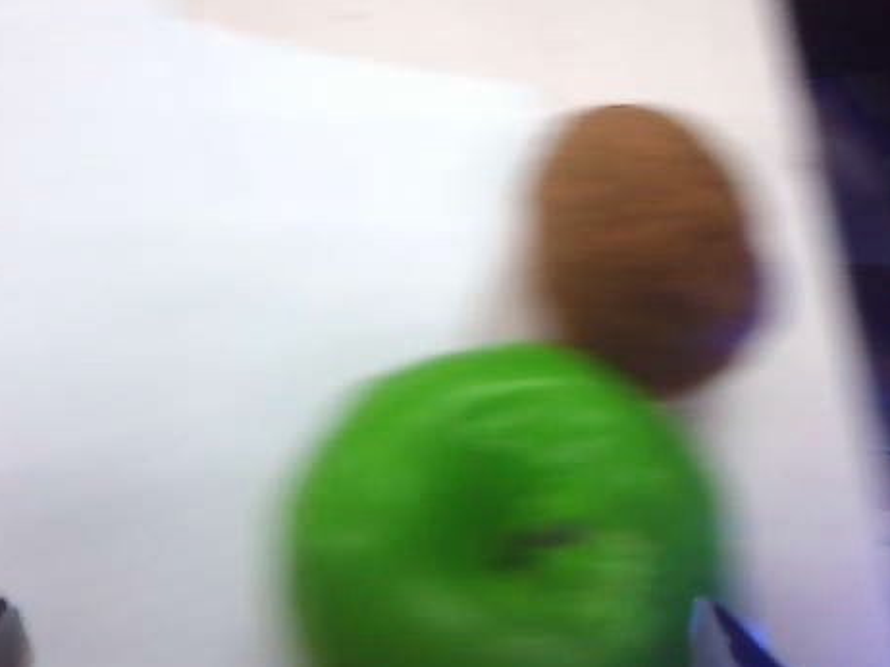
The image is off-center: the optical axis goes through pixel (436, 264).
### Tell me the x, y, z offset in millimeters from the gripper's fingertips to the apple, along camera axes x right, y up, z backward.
(20, -1, -39)

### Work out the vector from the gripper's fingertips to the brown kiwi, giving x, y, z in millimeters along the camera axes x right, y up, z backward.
(49, 38, -72)

